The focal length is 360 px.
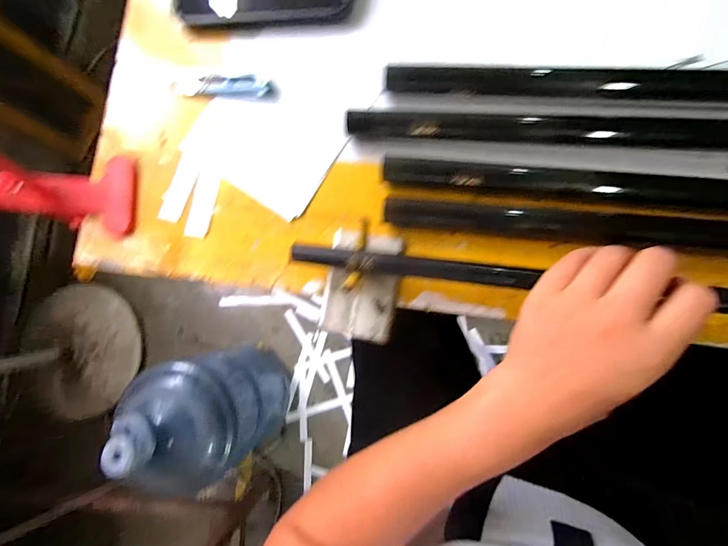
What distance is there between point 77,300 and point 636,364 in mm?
1290

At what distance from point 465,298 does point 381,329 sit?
7.0 cm

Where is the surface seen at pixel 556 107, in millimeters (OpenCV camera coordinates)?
(152, -131, 288)

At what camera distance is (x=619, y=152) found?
0.909ft

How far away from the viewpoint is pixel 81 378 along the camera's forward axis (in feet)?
3.459

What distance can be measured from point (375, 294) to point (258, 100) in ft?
0.657

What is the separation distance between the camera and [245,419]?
29.28 inches

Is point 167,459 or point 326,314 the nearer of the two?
point 326,314

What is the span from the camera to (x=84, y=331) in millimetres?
1047

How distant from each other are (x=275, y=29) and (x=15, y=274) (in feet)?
4.145

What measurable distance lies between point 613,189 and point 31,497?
1765mm

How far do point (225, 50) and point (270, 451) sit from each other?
0.964 m

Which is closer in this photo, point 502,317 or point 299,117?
point 502,317

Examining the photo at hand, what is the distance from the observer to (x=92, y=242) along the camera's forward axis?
1.061 ft

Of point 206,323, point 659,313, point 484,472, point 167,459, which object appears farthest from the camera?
point 206,323

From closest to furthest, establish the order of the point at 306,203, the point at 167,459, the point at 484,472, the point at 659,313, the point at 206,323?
1. the point at 659,313
2. the point at 484,472
3. the point at 306,203
4. the point at 167,459
5. the point at 206,323

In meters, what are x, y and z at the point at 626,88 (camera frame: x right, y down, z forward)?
(0.193, -0.136, 0.267)

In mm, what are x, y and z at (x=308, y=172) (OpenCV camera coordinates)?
(-47, -86, 309)

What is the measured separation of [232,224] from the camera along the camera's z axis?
0.314 m

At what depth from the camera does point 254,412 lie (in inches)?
31.00

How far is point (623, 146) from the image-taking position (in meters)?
0.277

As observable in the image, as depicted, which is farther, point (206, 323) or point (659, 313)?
point (206, 323)

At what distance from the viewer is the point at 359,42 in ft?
1.025
